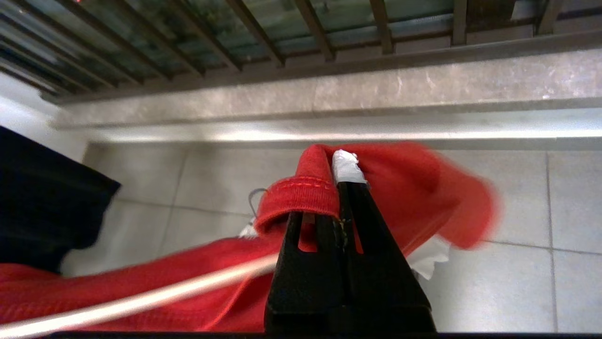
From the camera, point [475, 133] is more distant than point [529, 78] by 0.190 metres.
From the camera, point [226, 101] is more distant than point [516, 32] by 0.342 metres.
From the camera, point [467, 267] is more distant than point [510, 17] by 0.226 metres.
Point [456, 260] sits 0.759 metres from the camera.
